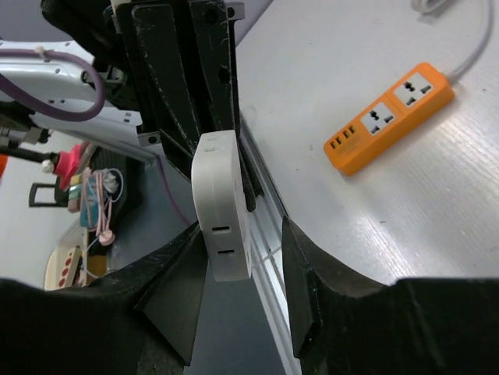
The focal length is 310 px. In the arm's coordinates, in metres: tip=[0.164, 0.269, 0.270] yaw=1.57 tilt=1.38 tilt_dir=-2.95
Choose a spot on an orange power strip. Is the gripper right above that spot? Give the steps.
Orange power strip: pixel (423, 91)
Going straight down, the gripper lands at: (424, 278)
Gap right in the picture ~ 0.052 m
Gap up in the picture ~ 0.196 m
Picture right, in the arm's axes = (cos(yaw), sin(yaw)) = (cos(1.57), sin(1.57)) = (0.001, 1.000)
Picture up, in the arm's axes = (-sin(yaw), cos(yaw)) = (-1.000, 0.001)
Move = gap right * picture right + gap up * picture up = 0.052 * (0.001, 1.000) + 0.196 * (-1.000, 0.001) = (-0.196, 0.052) m
Goal = tip + move = (0.164, 0.269) + (-0.196, 0.052) = (-0.032, 0.321) m
Length of the move = sqrt((-0.196)**2 + 0.052**2) = 0.203 m
Lined up (within 0.02 m)? 0.203 >= 0.02, so no
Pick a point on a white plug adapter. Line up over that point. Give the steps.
White plug adapter: pixel (215, 172)
Going straight down, the gripper lands at: (424, 278)
Gap right in the picture ~ 0.017 m (measured parallel to the ground, though from here the point appears left of the landing spot)
Gap up in the picture ~ 0.010 m
Picture right, in the arm's axes = (cos(yaw), sin(yaw)) = (cos(1.57), sin(1.57)) = (0.001, 1.000)
Picture up, in the arm's axes = (-sin(yaw), cos(yaw)) = (-1.000, 0.001)
Move = gap right * picture right + gap up * picture up = 0.017 * (0.001, 1.000) + 0.010 * (-1.000, 0.001) = (-0.010, 0.017) m
Goal = tip + move = (0.164, 0.269) + (-0.010, 0.017) = (0.154, 0.286) m
Length of the move = sqrt((-0.010)**2 + 0.017**2) = 0.01972 m
Already lined up (within 0.02 m)? 0.01972 < 0.02, so yes
